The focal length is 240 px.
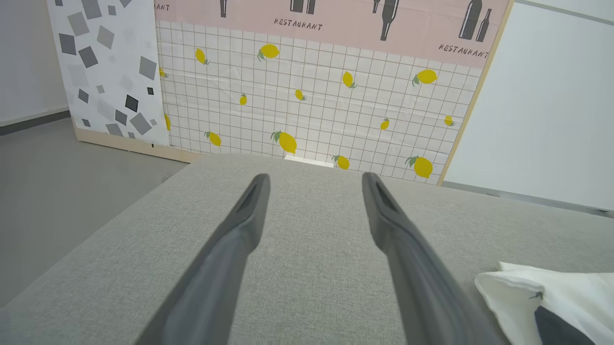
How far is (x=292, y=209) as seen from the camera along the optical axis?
366 mm

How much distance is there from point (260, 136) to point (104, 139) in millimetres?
856

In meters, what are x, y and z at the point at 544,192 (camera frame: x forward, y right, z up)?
(1.132, 1.209, -0.154)

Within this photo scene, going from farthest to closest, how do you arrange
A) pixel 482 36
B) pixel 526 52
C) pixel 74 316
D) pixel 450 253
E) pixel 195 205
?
1. pixel 526 52
2. pixel 482 36
3. pixel 195 205
4. pixel 450 253
5. pixel 74 316

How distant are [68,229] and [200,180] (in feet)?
2.456

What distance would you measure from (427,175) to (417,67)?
1.469 ft

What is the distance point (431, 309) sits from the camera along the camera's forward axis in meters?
0.066

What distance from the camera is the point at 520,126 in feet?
3.353

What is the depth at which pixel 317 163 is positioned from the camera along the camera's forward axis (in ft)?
3.448

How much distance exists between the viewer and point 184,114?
106.6cm

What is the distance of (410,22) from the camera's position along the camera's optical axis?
802 mm

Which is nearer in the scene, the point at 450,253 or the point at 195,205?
the point at 450,253

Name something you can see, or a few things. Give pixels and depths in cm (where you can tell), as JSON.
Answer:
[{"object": "garment", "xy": [552, 297]}, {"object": "lemon-print panel", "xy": [311, 95], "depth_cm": 95.2}]

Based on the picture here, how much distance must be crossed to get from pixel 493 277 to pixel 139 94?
1326 mm

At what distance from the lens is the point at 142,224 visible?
321 mm

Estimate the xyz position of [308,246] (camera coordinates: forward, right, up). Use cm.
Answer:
(30.0, 0.4, -10.7)

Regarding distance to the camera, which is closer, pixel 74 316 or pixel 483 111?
pixel 74 316

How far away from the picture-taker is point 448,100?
0.882 m
